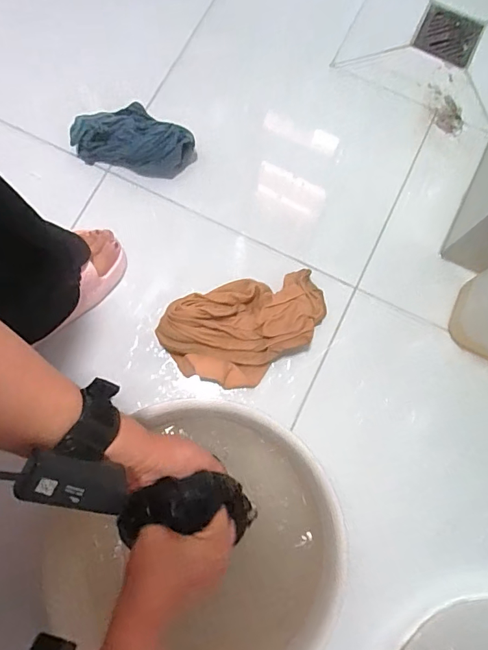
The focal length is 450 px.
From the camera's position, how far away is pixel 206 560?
0.356 meters

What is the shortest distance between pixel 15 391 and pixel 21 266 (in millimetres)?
210

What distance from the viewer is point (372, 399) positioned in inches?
25.25

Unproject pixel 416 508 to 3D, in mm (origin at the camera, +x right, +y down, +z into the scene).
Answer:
(230, 245, 607)

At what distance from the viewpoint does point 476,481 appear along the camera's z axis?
1.995 feet

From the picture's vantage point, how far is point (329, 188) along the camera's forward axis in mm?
685

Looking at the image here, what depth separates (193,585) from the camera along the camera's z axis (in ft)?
1.136

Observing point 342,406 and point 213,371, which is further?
point 342,406

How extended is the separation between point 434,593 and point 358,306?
37.6cm

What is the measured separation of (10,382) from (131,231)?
1.397ft

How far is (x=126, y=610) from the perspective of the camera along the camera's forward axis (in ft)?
1.057

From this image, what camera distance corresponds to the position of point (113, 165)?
66.7 cm

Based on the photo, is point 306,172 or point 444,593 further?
point 306,172

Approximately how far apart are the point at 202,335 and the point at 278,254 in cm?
17.5

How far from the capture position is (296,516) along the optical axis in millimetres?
518

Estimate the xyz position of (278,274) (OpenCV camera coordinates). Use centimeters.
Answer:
(5.0, -7.2, 65.1)

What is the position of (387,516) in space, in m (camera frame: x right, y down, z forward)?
(0.195, 0.259, 0.615)

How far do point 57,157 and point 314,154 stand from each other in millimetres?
385

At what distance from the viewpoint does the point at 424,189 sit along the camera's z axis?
68.0 cm

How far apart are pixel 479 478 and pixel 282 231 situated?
433mm

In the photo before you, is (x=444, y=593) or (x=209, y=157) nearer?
(x=444, y=593)
